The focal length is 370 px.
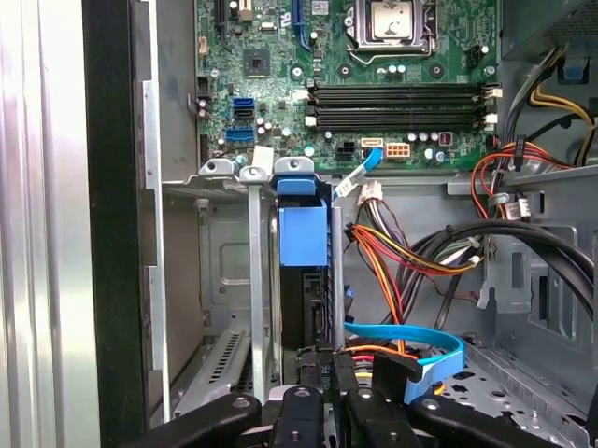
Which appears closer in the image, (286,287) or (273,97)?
(286,287)

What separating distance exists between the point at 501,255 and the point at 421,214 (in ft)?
0.24

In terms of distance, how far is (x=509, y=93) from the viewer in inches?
12.38

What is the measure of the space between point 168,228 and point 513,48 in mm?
306

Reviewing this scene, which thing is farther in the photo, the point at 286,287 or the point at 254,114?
the point at 254,114

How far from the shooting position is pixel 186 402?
0.19 m

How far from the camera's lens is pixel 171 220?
24.4 cm

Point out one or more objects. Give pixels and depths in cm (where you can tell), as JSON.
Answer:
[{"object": "disk", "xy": [304, 234], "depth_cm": 16.6}, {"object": "blue flat cable", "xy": [421, 341]}]

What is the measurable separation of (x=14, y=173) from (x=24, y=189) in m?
0.02

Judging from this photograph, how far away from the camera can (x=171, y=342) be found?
0.22 meters

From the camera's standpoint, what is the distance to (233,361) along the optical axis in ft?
0.81

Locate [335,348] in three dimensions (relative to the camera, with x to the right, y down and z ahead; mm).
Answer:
(18, 57, 174)

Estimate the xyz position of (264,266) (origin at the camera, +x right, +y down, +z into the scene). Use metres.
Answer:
(-0.016, 0.018, 0.172)

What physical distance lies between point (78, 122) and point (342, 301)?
0.29 meters

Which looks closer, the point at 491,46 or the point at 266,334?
the point at 266,334

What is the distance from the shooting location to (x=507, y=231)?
0.24m

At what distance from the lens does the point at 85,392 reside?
12.96 inches

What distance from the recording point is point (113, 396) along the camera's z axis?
15.1cm
